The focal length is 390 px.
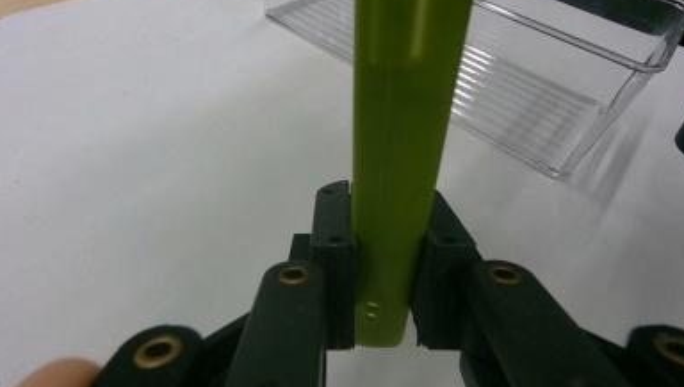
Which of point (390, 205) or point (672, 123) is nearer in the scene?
point (390, 205)

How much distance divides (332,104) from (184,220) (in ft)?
0.392

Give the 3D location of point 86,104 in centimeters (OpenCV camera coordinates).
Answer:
(-15.0, -5.3, 22.6)

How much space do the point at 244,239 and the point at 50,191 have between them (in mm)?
98

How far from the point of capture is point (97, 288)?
0.525 feet

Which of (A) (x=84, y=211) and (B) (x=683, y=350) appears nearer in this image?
(B) (x=683, y=350)

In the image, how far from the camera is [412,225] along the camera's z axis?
0.077 m

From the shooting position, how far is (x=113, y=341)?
14.8 centimetres

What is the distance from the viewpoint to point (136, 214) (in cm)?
18.4

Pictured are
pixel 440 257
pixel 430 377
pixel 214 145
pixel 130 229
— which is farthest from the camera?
pixel 214 145

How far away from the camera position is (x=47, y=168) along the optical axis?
195mm

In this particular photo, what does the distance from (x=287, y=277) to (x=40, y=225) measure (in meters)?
0.163

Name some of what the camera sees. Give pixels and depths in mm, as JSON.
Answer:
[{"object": "case", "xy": [535, 88], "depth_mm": 280}]

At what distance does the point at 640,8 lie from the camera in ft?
0.748

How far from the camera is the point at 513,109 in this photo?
0.859ft

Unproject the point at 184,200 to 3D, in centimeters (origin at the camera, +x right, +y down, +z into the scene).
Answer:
(-7.8, 0.3, 19.2)

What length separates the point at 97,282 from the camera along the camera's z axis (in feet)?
0.530

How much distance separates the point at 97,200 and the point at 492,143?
0.224m
